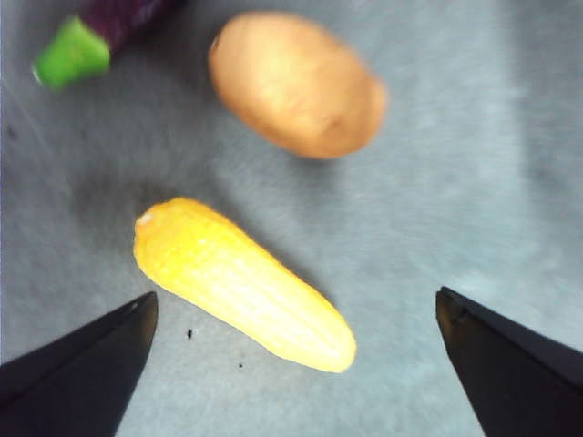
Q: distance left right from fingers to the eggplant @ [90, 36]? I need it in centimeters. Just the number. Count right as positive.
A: -8.9
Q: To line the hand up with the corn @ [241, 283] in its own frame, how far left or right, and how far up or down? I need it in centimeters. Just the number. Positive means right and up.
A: (-2.5, -2.0)
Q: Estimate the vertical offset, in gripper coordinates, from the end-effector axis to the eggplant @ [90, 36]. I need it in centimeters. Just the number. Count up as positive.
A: 8.3
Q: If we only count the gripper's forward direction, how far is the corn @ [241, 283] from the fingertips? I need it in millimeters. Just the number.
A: 49
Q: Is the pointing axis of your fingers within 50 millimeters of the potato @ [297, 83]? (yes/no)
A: No.
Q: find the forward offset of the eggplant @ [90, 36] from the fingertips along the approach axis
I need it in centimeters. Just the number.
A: 7.9
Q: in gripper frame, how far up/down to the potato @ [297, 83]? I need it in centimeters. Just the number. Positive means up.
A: 6.4
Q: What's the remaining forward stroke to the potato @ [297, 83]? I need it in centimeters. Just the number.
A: 8.0
